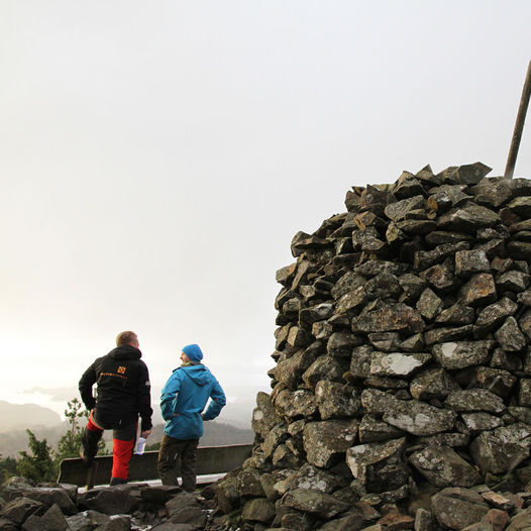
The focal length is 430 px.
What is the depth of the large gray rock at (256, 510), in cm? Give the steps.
Endpoints: (241, 511), (274, 511)
True size ~ 38.5 cm
Size in pixels = 274 - 241 = 33 px
Distance from the camera = focal length * true size / size in pixels = 430 * 38.5 / 33 = 501.7 cm
